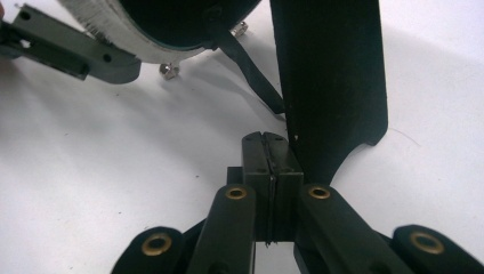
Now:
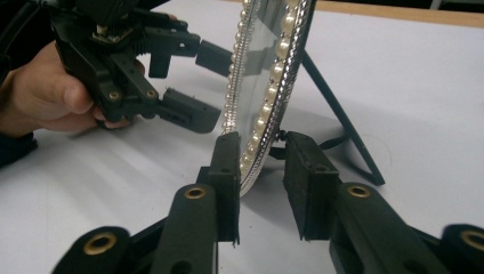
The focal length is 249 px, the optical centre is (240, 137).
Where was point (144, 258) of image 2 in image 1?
on the gripper
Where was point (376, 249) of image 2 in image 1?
on the gripper
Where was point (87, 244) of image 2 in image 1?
on the gripper
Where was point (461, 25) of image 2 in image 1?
out of view
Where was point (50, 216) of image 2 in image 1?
out of view
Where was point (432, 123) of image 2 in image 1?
[466, 71]
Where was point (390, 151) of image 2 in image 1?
[405, 100]
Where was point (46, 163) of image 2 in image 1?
out of view
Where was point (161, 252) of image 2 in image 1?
on the gripper
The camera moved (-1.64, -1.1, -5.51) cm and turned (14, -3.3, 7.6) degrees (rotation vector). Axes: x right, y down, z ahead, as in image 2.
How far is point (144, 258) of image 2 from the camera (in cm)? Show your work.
Match in image 1: it moves with the camera, so can't triangulate
Depth: about 6.0 cm
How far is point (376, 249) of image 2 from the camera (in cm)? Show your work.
Match in image 1: it moves with the camera, so can't triangulate
Depth: about 5.0 cm
